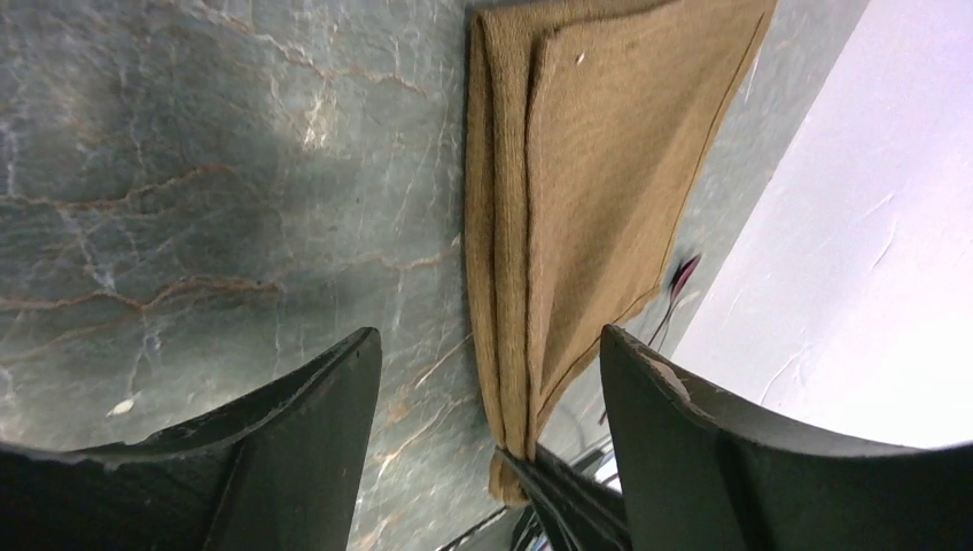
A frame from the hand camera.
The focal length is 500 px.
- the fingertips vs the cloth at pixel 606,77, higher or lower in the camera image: lower
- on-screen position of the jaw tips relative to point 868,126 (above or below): below
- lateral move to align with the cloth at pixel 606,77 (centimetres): right by 4.4
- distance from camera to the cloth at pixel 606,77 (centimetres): 18.3
